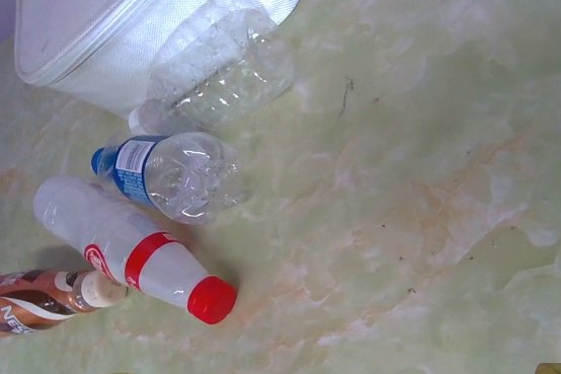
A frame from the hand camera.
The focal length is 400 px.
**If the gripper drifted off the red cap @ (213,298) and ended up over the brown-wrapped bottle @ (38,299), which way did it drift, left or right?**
left

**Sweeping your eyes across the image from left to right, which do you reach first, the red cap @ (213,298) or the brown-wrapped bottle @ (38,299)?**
the brown-wrapped bottle

